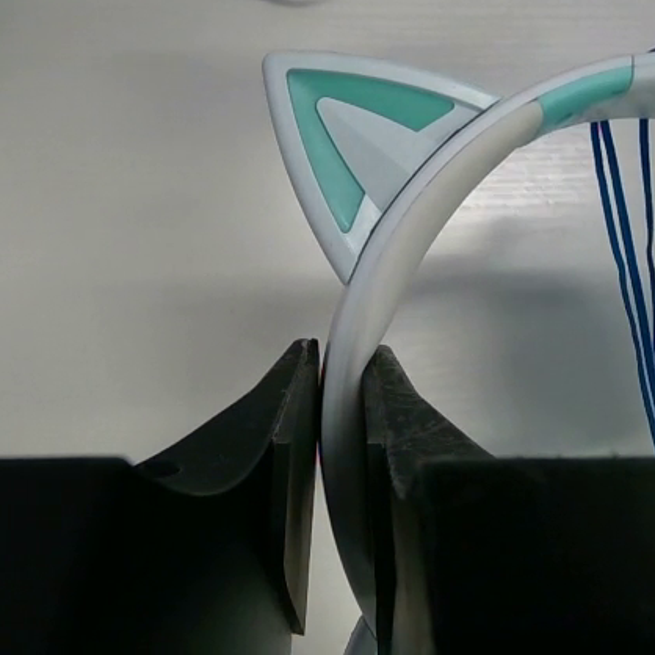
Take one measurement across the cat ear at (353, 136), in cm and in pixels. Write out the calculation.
Real size: about 4.1 cm
Endpoints: (263, 63), (408, 181)
Size in the image = sqrt((408 - 263)^2 + (181 - 63)^2) = 187 px
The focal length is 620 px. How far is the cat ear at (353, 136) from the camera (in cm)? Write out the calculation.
Depth = focal length * real size / size in the image = 620 * 4.1 / 187 = 13.6 cm
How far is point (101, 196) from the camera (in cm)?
24.2
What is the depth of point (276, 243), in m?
0.25
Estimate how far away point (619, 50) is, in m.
0.27
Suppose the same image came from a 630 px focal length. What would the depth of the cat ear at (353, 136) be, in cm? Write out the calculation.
Depth = focal length * real size / size in the image = 630 * 4.1 / 187 = 13.8 cm
